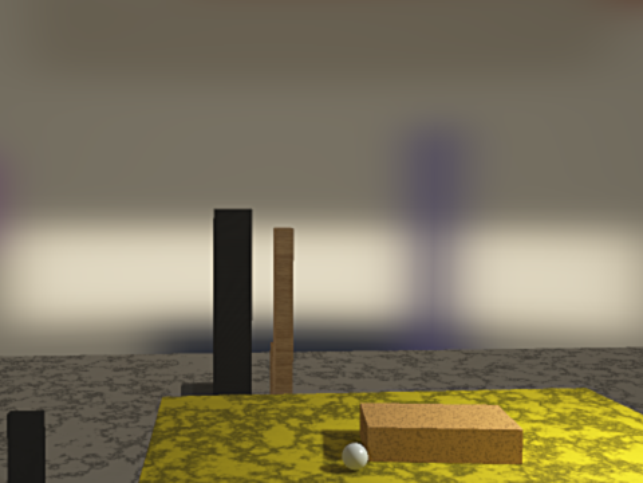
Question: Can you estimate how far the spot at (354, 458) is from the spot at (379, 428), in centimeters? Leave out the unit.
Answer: 7.3

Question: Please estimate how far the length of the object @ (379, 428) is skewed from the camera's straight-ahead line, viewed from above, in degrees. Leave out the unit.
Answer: 88

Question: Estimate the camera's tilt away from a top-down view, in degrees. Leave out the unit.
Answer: 87

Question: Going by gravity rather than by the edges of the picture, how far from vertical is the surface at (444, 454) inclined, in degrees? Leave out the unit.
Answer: 0

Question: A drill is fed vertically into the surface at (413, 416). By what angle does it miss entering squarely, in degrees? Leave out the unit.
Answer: 0

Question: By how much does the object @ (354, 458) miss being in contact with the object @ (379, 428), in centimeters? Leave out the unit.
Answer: 1.9

